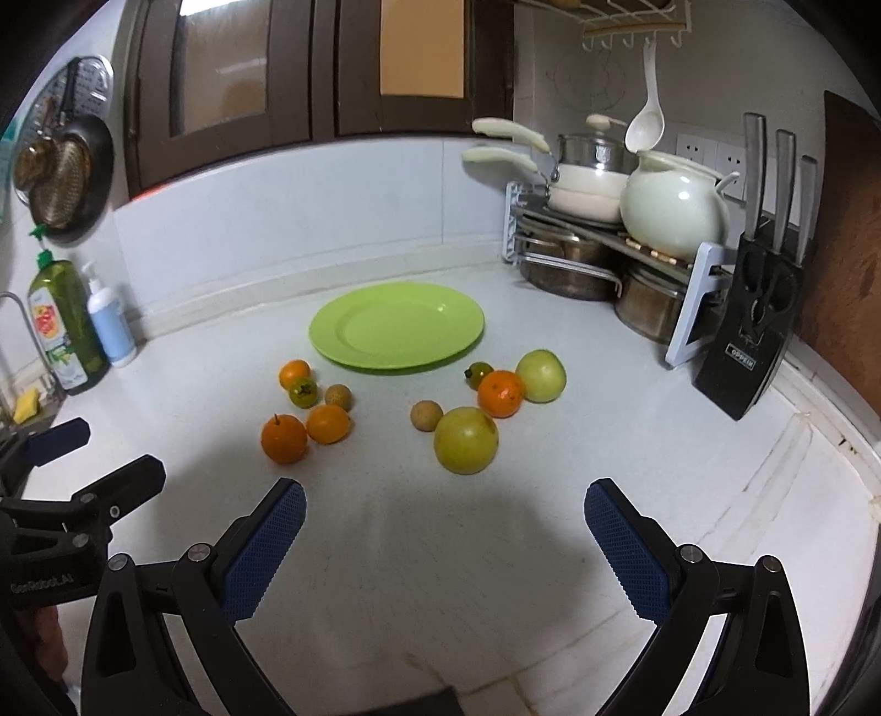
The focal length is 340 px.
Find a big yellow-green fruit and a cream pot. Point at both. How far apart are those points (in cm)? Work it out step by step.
Big yellow-green fruit: at (466, 433), depth ≈ 23.6 cm
Cream pot: at (674, 207), depth ≈ 28.6 cm
Gap across the image ≈ 34.0 cm
Depth gap = 28.6 − 23.6 = 5.0 cm
Distance = √(gap across the image² + depth gap²) = √(34.0² + 5.0²) = 34.4 cm
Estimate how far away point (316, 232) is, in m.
0.492
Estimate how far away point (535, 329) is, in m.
0.435
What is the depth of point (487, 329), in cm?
43.3
